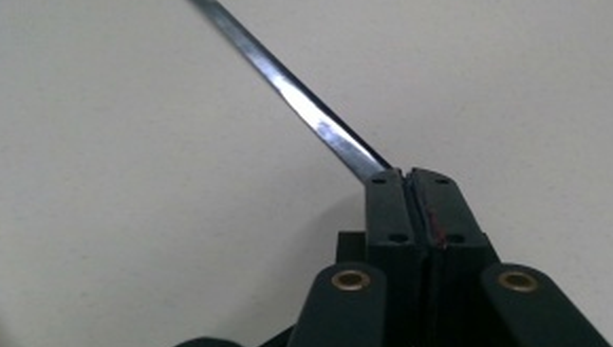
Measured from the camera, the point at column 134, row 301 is 11 centimeters away.
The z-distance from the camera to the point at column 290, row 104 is 14 centimeters.
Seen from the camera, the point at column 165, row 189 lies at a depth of 13 centimeters.
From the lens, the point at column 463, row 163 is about 12 centimeters away.
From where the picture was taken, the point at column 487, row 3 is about 15 centimeters away.
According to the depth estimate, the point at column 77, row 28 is 15 centimeters from the camera.
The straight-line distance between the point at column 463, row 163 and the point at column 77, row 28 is 12 centimeters.
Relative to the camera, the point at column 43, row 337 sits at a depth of 11 centimeters.
